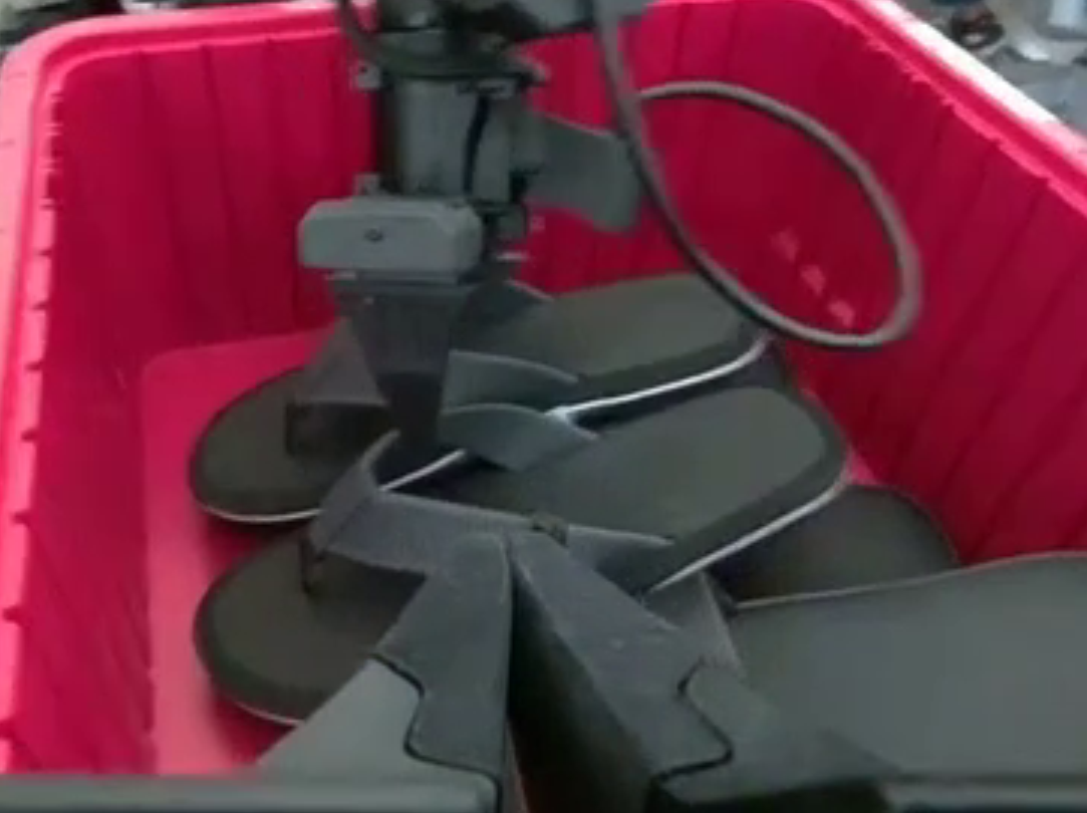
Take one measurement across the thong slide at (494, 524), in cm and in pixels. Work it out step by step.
Physical size ≈ 28.7 cm
Opposite edges: (197, 631), (817, 409)
Apparent size = sqrt((817 - 197)^2 + (631 - 409)^2) = 659 px
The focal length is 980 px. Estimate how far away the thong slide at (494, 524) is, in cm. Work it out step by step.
Depth = focal length * physical size / apparent size = 980 * 28.7 / 659 = 42.7 cm
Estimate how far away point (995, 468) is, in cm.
43.8
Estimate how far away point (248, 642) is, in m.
0.417
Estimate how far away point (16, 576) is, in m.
0.252
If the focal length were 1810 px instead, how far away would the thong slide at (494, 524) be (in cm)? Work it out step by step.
Depth = focal length * physical size / apparent size = 1810 * 28.7 / 659 = 78.8 cm
